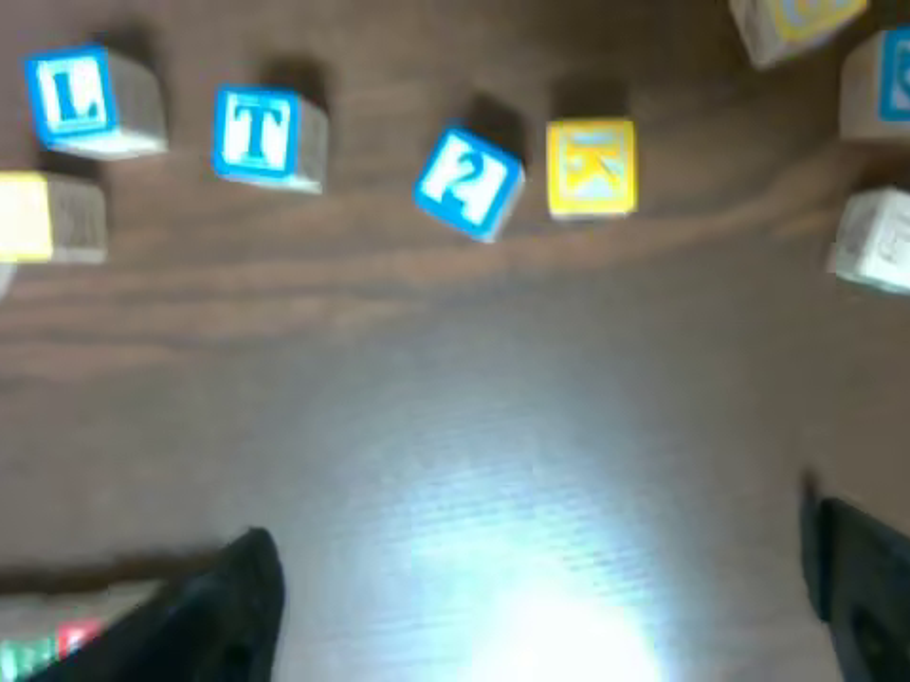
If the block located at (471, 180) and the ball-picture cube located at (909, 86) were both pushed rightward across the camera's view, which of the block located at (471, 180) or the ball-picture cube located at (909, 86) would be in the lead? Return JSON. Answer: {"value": "the ball-picture cube"}
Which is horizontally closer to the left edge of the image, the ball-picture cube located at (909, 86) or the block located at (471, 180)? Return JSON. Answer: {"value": "the block"}
